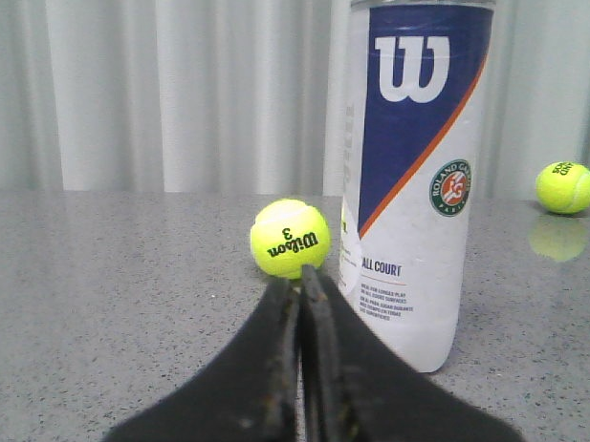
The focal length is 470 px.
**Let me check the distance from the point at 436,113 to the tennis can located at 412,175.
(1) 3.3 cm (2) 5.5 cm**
(1) 3.3 cm

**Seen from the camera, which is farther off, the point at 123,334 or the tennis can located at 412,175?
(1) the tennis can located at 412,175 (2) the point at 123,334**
(2) the point at 123,334

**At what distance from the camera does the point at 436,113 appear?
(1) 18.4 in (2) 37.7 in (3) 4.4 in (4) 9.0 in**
(4) 9.0 in

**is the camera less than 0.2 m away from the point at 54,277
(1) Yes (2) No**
(2) No

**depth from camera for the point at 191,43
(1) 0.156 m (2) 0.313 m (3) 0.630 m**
(3) 0.630 m

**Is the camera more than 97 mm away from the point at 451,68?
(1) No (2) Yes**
(2) Yes

